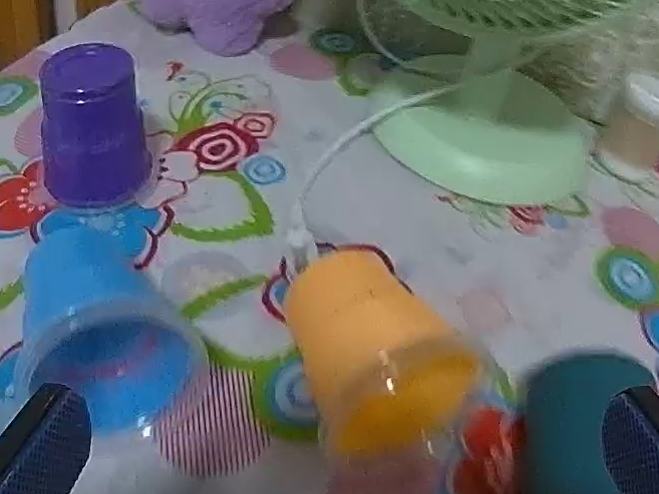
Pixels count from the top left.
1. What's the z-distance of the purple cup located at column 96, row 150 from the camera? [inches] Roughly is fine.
12
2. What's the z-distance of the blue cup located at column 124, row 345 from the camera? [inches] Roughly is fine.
11
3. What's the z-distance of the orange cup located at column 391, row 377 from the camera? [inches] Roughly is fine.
9
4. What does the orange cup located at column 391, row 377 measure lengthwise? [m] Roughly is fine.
0.09
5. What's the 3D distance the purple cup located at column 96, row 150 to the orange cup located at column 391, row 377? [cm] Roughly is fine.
20
